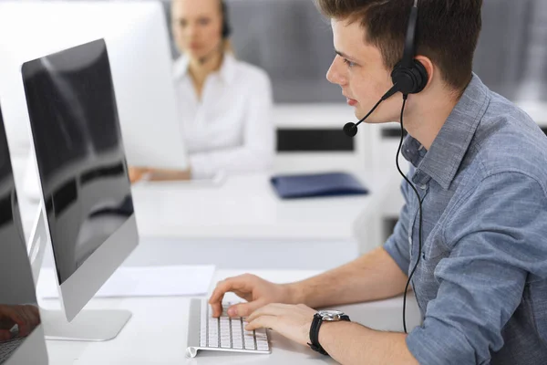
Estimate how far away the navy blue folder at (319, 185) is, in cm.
312.4
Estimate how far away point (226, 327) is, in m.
2.19
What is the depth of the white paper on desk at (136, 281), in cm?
249.7
